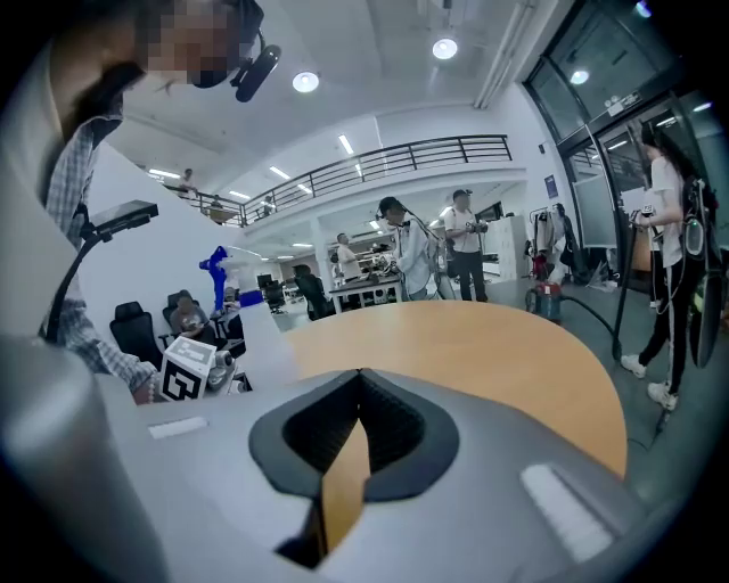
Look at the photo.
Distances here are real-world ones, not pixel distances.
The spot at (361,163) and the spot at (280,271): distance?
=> About 4.05 metres
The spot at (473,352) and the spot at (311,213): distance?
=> About 3.65 metres
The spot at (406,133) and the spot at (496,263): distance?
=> About 3.40 metres
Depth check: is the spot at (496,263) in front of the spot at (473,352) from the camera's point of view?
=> No
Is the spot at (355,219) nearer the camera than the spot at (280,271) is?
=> Yes
